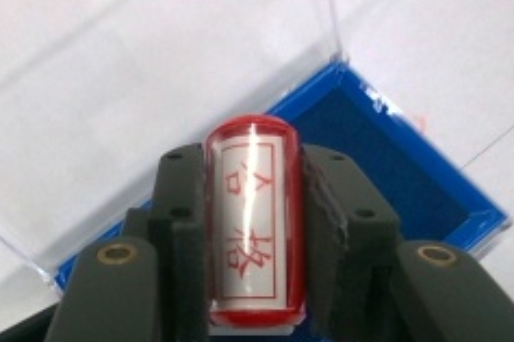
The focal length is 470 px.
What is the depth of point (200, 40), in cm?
20.4
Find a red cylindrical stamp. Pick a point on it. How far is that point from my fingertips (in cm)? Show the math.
Where the fingertips would meet: pixel (240, 209), depth: about 10.8 cm
Red cylindrical stamp: pixel (252, 146), depth: about 10.6 cm
Forward = object depth - fingertip depth = 10.6 - 10.8 = -0.2 cm
Right of the fingertips: about 0.3 cm
Down from the fingertips: about -1.4 cm
Straight-line distance = sqrt(forward^2 + right^2 + down^2) = sqrt((-0.2)^2 + 0.3^2 + (-1.4)^2) = 1.4 cm
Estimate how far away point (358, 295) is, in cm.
8.6
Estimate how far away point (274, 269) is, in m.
0.102
